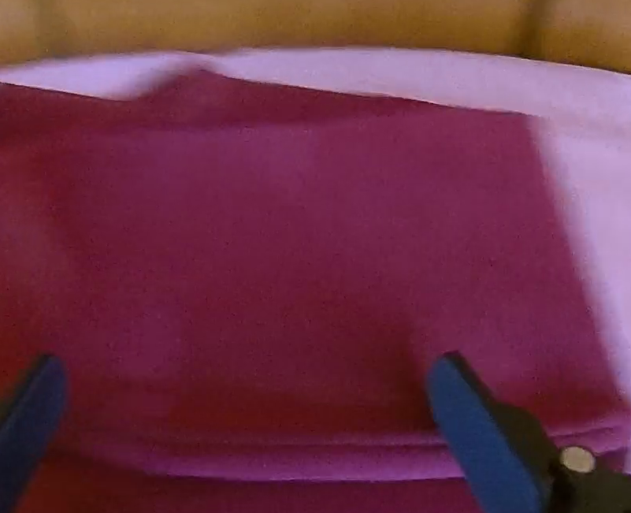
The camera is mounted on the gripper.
[request] If you measured from the camera, would point [513, 507] or the maroon garment at [244, 269] be closer?
[reply] Point [513, 507].
[request] Say whether point [518, 511] sits closer to the lens than point [178, 26] does.
[reply] Yes.
[request] Which is closer: point [263, 362], point [137, 9]?
[reply] Point [263, 362].
[request] Which is further into the scene, point [618, 157] or point [162, 10]?
[reply] Point [162, 10].
[request] What distance separates point [618, 157] from the maroon garment at [244, 269]?
[reply] 9 inches.
